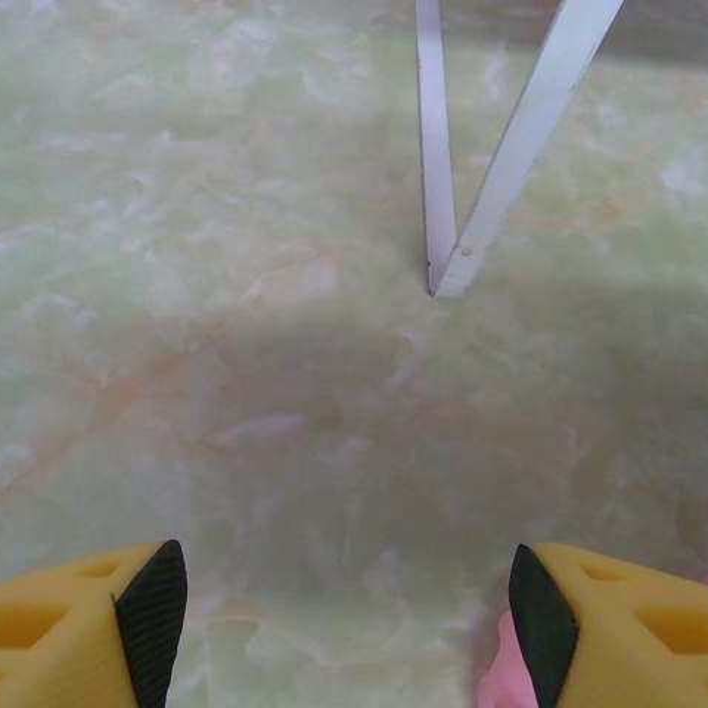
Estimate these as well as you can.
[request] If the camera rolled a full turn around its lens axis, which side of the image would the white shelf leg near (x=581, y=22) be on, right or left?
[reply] right
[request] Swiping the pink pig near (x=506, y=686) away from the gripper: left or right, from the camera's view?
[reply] right
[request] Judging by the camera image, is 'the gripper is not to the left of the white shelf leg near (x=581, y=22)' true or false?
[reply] false
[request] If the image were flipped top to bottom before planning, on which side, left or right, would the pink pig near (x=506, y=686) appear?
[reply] right
